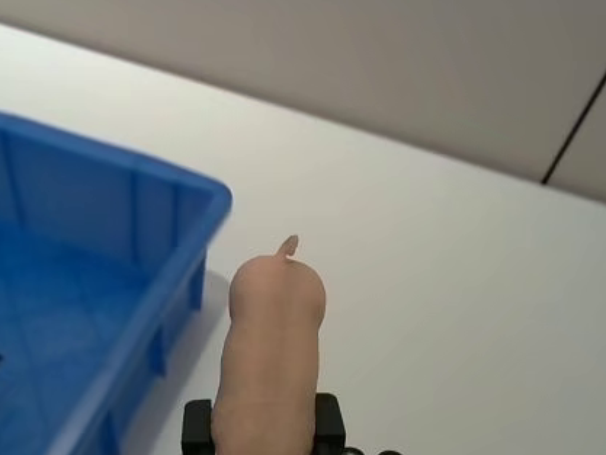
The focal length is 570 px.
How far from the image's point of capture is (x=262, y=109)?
48.3cm

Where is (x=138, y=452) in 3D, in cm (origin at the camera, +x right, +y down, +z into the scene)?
(-7.2, 9.9, 23.9)

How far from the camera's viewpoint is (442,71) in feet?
1.490

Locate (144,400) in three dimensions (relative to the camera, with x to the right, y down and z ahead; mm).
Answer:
(-74, 81, 258)

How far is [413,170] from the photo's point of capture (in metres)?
0.457

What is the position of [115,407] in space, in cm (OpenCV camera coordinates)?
(-7.5, 7.3, 21.9)

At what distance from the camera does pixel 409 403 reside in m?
0.292

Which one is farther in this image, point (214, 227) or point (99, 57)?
point (99, 57)

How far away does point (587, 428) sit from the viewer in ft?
0.995

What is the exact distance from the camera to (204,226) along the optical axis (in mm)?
257

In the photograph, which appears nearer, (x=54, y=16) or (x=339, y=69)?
(x=339, y=69)

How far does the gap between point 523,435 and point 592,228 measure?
0.210m

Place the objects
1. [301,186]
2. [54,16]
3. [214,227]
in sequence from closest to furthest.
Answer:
[214,227], [301,186], [54,16]

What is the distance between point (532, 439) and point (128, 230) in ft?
0.770

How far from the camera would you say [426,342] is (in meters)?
0.327

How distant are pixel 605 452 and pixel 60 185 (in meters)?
0.312

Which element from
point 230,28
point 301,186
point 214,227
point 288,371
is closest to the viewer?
point 288,371

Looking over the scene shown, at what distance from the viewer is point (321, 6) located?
0.448m

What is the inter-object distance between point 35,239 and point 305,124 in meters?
0.242

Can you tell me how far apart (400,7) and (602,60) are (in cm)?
14.2

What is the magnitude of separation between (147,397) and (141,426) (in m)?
0.015

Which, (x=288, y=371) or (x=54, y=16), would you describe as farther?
(x=54, y=16)

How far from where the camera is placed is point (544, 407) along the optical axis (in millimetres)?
308
